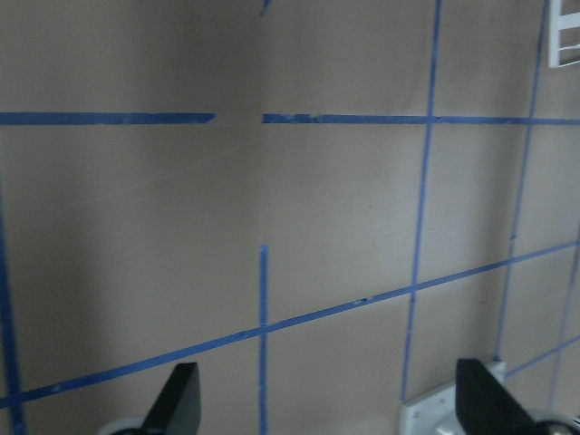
which one is more distant point (324, 417) or point (14, 159)
[1] point (324, 417) [2] point (14, 159)
1
Which is the closer of the two, point (71, 270) or point (270, 346)?
[1] point (71, 270) [2] point (270, 346)
1
Depth of point (320, 303) from the viewer?
[1] 0.530 m [2] 1.065 m
1
